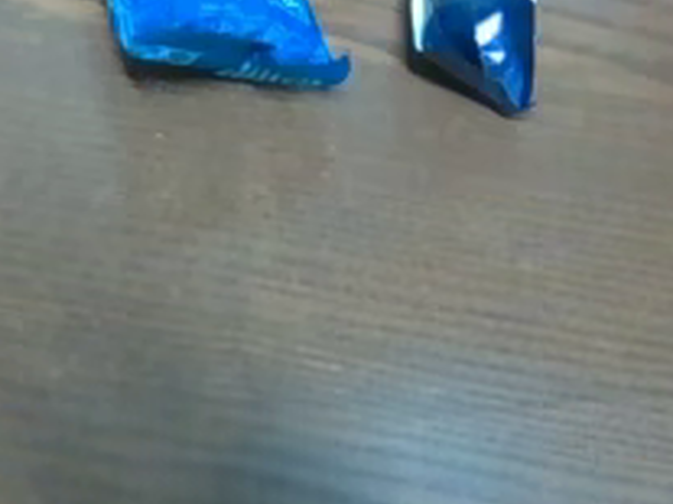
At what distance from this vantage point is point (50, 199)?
250 mm

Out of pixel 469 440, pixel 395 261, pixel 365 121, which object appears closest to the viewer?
pixel 469 440

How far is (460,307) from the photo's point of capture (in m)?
0.25

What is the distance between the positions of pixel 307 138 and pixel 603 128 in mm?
80

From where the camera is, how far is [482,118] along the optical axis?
29.5 cm

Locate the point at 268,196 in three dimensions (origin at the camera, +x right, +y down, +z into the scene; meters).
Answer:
(-0.018, -0.013, 0.264)

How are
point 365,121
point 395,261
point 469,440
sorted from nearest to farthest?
point 469,440
point 395,261
point 365,121

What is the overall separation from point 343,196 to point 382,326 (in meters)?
0.04

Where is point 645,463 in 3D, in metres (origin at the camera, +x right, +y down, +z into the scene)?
(0.064, 0.045, 0.236)

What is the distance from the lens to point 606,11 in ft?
1.09

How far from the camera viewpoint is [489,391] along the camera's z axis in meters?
0.24

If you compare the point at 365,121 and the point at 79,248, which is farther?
the point at 365,121

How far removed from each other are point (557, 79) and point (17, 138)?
0.15 meters

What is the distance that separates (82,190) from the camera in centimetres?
25.4

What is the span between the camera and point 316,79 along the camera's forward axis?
0.918ft

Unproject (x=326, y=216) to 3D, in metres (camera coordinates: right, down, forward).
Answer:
(-0.003, -0.008, 0.263)

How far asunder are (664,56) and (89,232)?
0.570ft

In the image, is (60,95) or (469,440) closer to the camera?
(469,440)

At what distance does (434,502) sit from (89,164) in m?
0.12

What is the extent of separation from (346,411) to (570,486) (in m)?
0.05

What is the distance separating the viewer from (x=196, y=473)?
0.697 feet

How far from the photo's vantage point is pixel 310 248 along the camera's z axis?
0.840 feet
